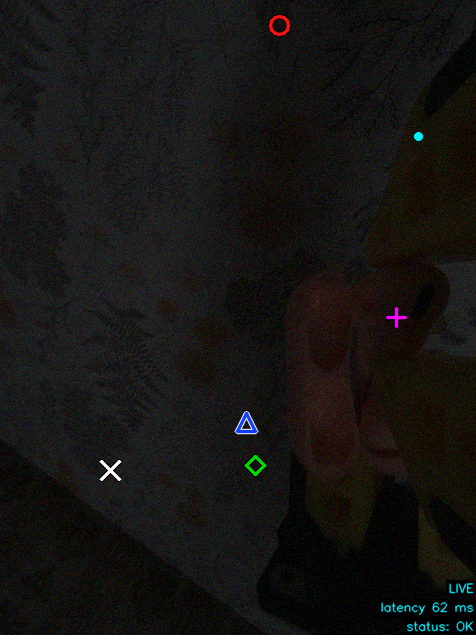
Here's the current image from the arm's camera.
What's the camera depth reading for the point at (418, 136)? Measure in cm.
approximately 6.5 cm
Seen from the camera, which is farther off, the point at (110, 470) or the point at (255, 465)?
the point at (110, 470)
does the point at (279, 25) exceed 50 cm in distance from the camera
no
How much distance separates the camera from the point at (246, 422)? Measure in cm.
approximately 32.6 cm
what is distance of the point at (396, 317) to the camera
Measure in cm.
approximately 8.4 cm
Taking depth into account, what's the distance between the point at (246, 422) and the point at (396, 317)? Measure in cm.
approximately 26.0 cm
